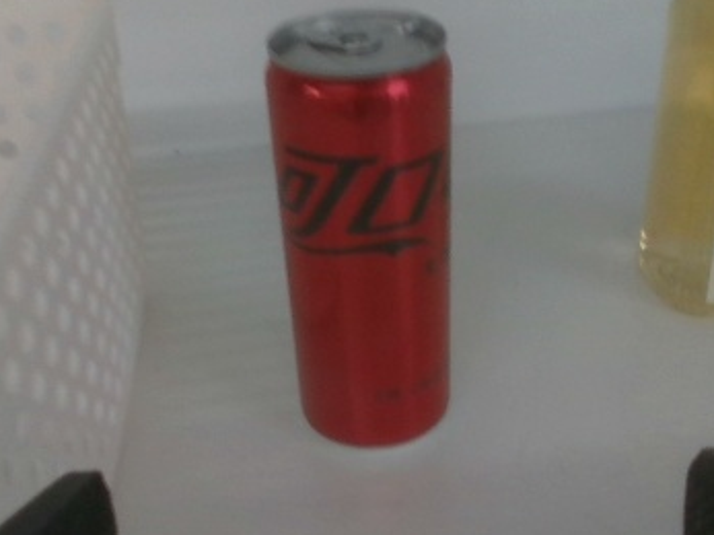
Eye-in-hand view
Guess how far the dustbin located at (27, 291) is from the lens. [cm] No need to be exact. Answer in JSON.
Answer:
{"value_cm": 23}
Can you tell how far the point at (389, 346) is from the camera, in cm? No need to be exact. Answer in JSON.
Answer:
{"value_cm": 30}
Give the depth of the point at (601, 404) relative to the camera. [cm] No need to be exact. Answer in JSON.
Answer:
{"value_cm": 36}
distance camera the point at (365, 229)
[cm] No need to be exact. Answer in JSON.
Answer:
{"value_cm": 28}
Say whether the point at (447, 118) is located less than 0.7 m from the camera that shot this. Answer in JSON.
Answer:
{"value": true}
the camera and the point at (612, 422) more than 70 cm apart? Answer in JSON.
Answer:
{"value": false}
